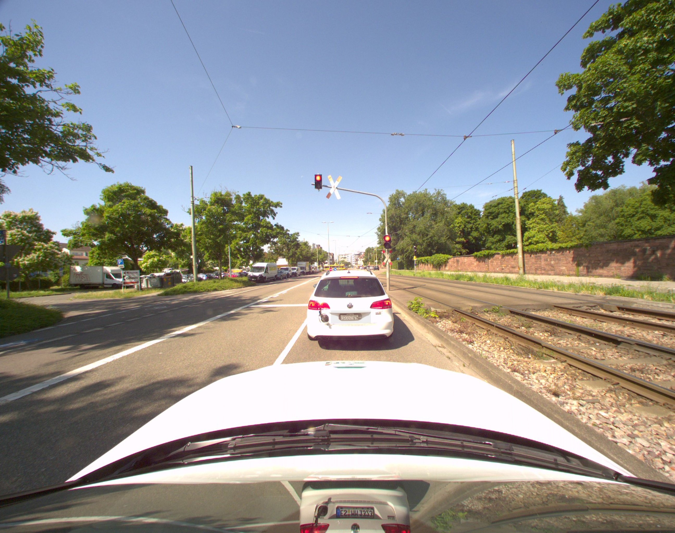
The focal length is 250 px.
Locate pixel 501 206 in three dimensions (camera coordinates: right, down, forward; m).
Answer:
(47.49, -17.10, 75.19)

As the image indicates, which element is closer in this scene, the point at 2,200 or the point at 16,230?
the point at 2,200

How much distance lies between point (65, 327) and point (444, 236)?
51987mm

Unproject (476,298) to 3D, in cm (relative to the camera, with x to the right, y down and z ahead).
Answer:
(505, 125, 951)

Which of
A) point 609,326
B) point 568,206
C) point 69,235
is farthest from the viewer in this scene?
point 568,206

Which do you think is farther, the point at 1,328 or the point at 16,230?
the point at 16,230

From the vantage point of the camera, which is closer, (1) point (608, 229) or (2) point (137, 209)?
(2) point (137, 209)

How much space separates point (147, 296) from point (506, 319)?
22.6m

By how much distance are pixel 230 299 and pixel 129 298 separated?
10698 millimetres

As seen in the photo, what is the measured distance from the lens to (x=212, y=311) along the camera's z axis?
9.41 meters

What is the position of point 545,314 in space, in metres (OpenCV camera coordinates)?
(5.81, 1.39, 7.23)

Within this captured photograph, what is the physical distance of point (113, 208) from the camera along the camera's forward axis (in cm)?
2220

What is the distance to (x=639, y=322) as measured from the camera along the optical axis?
18.1 feet

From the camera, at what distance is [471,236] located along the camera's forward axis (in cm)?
7565

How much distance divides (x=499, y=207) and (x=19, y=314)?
91.0m

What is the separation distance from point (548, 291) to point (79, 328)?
666 inches

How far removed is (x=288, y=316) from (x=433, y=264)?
122 ft

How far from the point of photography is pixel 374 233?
63.2 m

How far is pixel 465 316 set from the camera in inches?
279

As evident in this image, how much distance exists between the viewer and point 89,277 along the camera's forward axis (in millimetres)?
34007

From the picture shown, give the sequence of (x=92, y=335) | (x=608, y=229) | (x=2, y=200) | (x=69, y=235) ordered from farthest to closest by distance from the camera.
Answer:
(x=608, y=229) → (x=69, y=235) → (x=2, y=200) → (x=92, y=335)

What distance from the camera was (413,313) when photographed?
7.20 meters

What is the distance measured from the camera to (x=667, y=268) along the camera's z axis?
11.5 meters
